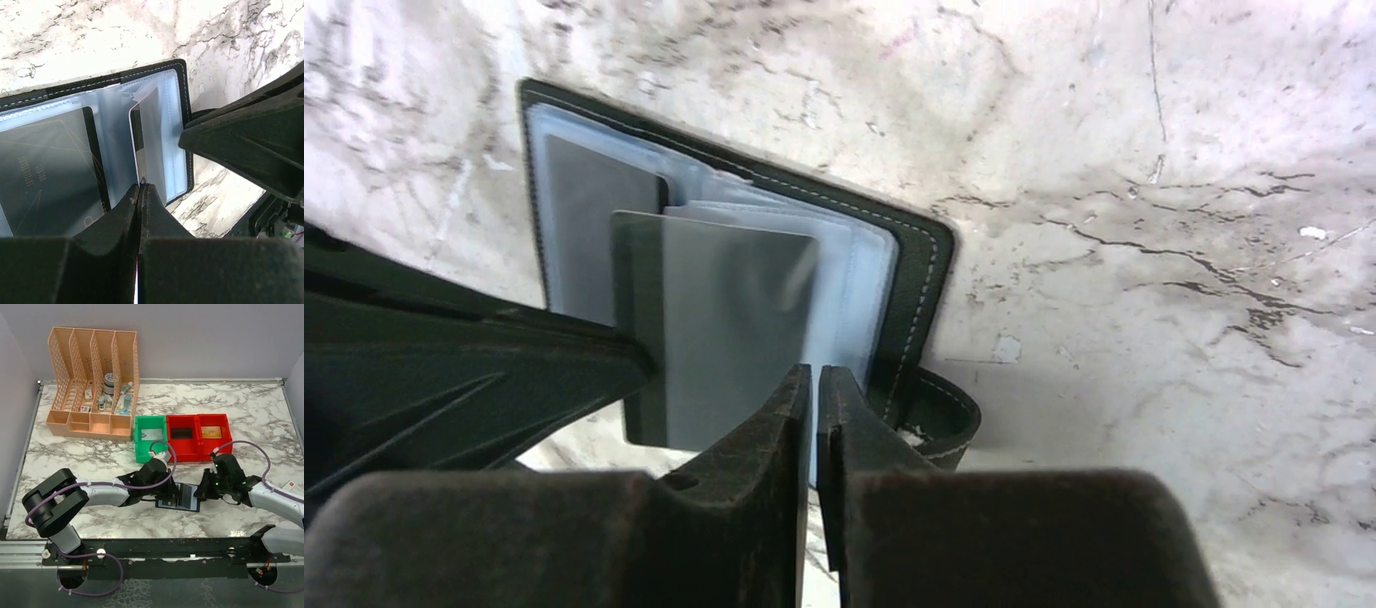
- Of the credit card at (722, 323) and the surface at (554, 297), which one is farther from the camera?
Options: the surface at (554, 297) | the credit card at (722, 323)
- the surface at (554, 297)
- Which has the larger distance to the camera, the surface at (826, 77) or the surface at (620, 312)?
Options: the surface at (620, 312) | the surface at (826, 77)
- the surface at (620, 312)
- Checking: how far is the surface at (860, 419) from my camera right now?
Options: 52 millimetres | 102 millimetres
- 102 millimetres
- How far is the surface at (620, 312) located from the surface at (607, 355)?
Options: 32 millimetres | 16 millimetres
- 16 millimetres
